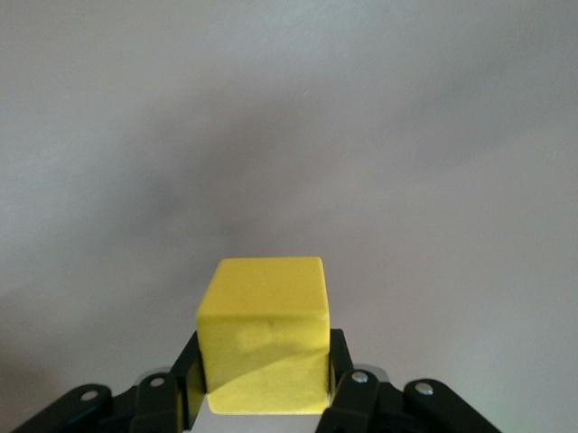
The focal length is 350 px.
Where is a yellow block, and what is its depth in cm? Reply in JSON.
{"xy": [264, 310], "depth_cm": 13.1}
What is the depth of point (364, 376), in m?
0.114
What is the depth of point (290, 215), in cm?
32.4
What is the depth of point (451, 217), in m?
0.329
